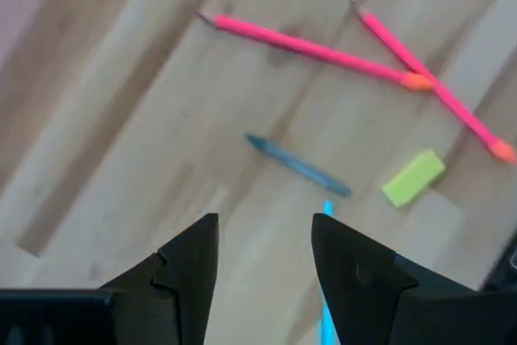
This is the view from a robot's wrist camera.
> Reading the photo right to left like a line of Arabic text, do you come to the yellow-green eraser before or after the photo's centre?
before
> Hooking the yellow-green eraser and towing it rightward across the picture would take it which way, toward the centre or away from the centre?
away from the centre
